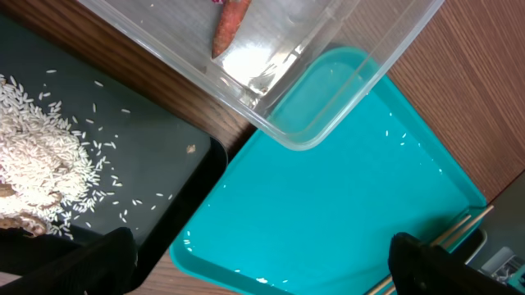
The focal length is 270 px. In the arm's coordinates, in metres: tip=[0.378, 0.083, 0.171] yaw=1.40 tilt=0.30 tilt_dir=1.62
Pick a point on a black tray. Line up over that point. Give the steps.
Black tray: pixel (157, 168)
Where the gripper would land: (208, 114)
Error right in the picture: about -0.052 m
Error up in the picture: about -0.048 m
Picture right, in the arm's axes = (cos(yaw), sin(yaw)) = (cos(1.40), sin(1.40)) = (0.170, 0.985)
Picture up, in the arm's axes = (-sin(yaw), cos(yaw)) = (-0.985, 0.170)
Move = error right * picture right + error up * picture up = -0.052 * (0.170, 0.985) + (-0.048) * (-0.985, 0.170) = (0.038, -0.059) m
New position = tip + move = (0.378, 0.083) + (0.038, -0.059) = (0.416, 0.024) m
Length of the move = sqrt(0.038^2 + (-0.059)^2) = 0.070 m
Already lined up (within 0.02 m)? 0.070 >= 0.02, so no
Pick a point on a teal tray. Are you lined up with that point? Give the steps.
Teal tray: pixel (301, 214)
Where the gripper would land: (208, 114)
Error right in the picture: about 0.104 m
Error up in the picture: about -0.133 m
Picture right, in the arm's axes = (cos(yaw), sin(yaw)) = (cos(1.40), sin(1.40)) = (0.170, 0.985)
Picture up, in the arm's axes = (-sin(yaw), cos(yaw)) = (-0.985, 0.170)
Move = error right * picture right + error up * picture up = 0.104 * (0.170, 0.985) + (-0.133) * (-0.985, 0.170) = (0.149, 0.080) m
New position = tip + move = (0.378, 0.083) + (0.149, 0.080) = (0.527, 0.163) m
Length of the move = sqrt(0.149^2 + 0.080^2) = 0.169 m
Lined up (within 0.02 m)? 0.169 >= 0.02, so no
